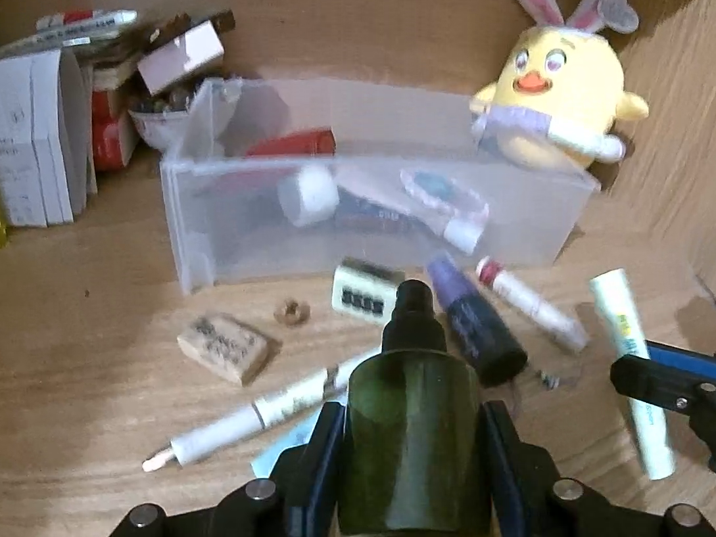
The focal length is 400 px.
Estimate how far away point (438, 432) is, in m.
0.096
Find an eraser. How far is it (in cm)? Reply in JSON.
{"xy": [216, 341], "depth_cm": 16.8}
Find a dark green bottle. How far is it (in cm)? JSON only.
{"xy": [413, 493], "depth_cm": 8.7}
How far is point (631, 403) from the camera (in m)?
0.172
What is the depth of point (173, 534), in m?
0.064
